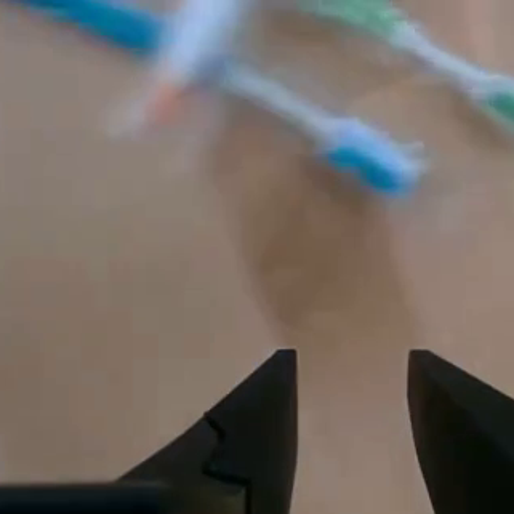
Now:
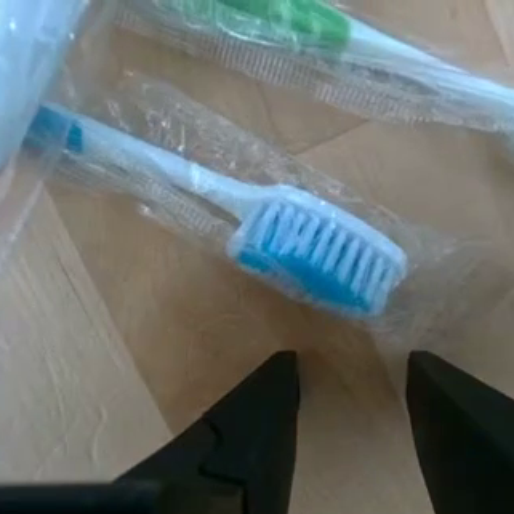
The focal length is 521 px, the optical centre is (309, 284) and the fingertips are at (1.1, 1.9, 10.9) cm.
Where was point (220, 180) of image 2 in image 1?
[311, 108]
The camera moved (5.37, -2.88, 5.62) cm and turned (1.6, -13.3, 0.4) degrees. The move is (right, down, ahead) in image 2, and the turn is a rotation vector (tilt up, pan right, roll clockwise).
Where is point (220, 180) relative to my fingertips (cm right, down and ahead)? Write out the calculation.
Match in image 1: (311, 108)
Lens distortion: small
With the camera's turn undone = (311, 108) rotated by (-1.6, 13.3, -0.4) degrees = (432, 119)
Parallax in x = 432 - 220 = 212 px
Pixels from centre = 432 - 309 = 123 px
Depth = (focal length * move right - pixels from centre * move ahead) / parallax = (521 * 5.37 - 123 * 5.62) / 212 = (2797.77 - 691.26) / 212 = 2106.51 / 212 = 9.9 cm
Right of the camera = (x - centre x) * depth / focal length = (220 - 309) * 9.9 / 521 = -1.7 cm
Down from the camera = (y - centre y) * depth / focal length = (180 - 284) * 9.9 / 521 = -2.0 cm
From the fingertips = (right, down, depth) - fingertips = (-1.7, -2.0, 9.9) - (1.1, 1.9, 10.9) = (-2.8, -3.9, -1.0) cm
Would closing now pinch that exact spot? no
